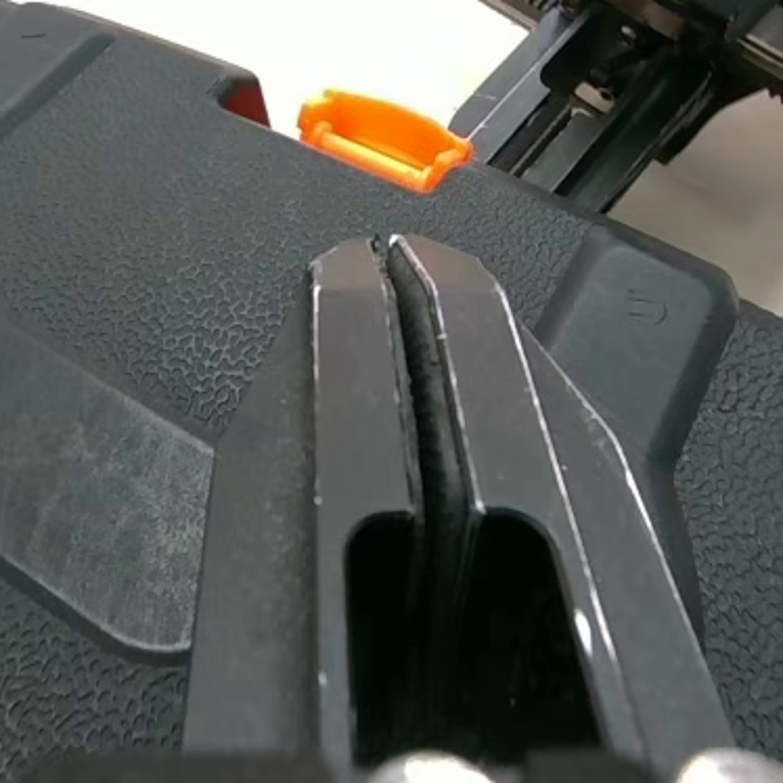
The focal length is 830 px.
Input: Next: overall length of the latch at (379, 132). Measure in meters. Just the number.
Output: 0.029
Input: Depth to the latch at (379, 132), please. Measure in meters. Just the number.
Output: 0.142
